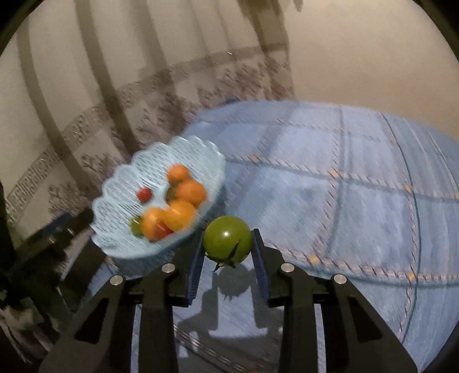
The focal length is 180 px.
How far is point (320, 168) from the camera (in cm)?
22.9
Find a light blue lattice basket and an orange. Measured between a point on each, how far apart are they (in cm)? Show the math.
Light blue lattice basket: pixel (136, 255), depth ≈ 14.6 cm
Orange: pixel (179, 215), depth ≈ 17.2 cm
Difference in the image plane ≈ 5.5 cm
Depth difference = 17.2 − 14.6 = 2.6 cm
Straight-line distance = √(difference in the image plane² + depth difference²) = √(5.5² + 2.6²) = 6.1 cm
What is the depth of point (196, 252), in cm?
9.1
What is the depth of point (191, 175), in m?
0.28
